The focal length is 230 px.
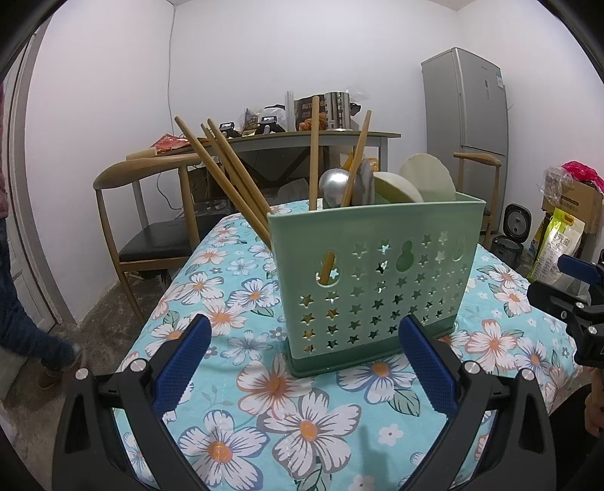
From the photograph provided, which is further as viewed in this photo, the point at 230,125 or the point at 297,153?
the point at 297,153

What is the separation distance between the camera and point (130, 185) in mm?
1395

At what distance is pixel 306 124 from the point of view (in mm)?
959

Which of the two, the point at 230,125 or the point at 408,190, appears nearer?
the point at 408,190

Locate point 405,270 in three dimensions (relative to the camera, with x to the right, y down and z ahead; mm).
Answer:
(79, 12, 167)

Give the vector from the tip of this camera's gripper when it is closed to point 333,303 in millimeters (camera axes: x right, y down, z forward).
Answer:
(23, 0, 33)

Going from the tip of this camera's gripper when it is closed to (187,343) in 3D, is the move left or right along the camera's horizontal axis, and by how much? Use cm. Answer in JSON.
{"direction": "left", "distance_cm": 4.8}

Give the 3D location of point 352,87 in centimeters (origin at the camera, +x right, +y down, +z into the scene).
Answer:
(40.3, -133.0, 148.3)

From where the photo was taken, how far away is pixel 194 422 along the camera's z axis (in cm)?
13.3

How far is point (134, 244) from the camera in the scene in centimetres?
72.9

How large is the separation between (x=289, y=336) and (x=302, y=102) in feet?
3.669

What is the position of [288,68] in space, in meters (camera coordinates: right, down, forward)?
(-0.125, -1.693, 1.624)

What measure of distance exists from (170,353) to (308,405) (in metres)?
0.125

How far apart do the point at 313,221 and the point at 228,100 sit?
2256 mm

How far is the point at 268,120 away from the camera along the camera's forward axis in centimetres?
115.2

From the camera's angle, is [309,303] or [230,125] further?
[230,125]

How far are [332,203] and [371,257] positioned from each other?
0.064 metres

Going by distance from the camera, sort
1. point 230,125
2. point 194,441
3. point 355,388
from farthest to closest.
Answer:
point 230,125, point 355,388, point 194,441

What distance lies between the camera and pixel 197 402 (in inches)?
5.95

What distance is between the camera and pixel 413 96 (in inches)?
67.12

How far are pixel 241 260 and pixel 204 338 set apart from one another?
28.6 centimetres

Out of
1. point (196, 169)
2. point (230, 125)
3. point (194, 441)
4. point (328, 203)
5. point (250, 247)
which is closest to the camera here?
point (194, 441)

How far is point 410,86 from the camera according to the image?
1659 millimetres

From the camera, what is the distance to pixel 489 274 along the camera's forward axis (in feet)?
0.922

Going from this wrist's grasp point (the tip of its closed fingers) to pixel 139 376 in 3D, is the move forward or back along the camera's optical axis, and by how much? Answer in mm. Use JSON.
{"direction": "back", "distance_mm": 75}

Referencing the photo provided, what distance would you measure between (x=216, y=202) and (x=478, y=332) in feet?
4.441

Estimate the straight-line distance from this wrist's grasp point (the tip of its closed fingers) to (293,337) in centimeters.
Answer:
5.0
